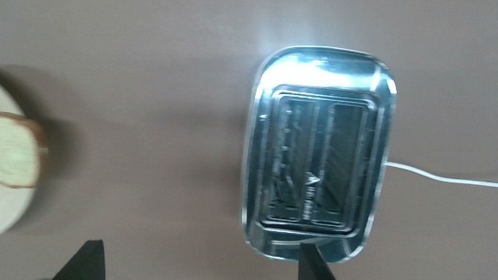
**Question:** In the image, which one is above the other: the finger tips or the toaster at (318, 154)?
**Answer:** The toaster at (318, 154).

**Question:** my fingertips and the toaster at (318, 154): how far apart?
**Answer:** Approx. 23.9 cm.

